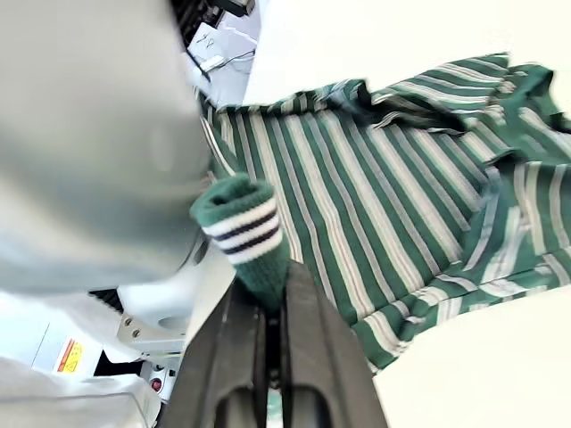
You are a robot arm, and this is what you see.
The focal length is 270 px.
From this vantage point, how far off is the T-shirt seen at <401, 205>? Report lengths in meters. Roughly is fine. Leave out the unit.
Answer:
0.24
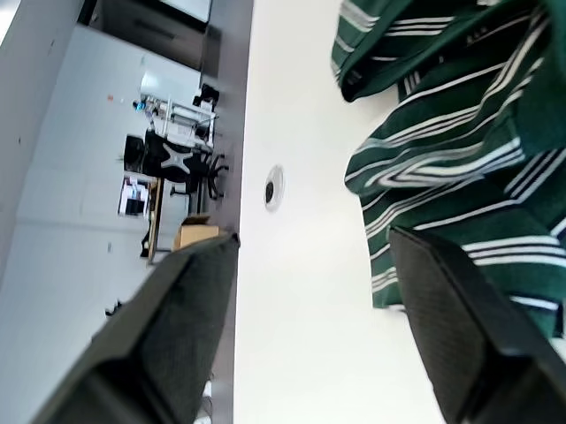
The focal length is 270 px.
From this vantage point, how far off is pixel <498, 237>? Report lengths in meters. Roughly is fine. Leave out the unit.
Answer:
0.12
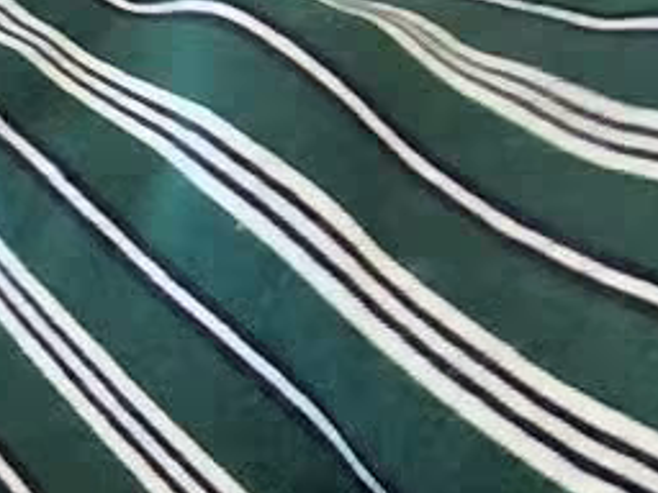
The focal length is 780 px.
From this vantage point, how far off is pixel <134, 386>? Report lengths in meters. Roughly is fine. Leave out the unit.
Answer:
0.11
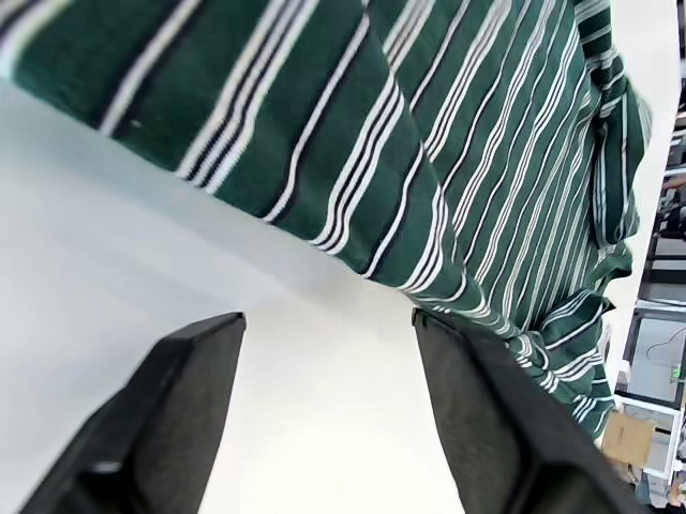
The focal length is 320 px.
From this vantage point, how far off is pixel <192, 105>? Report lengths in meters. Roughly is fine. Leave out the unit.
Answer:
0.07
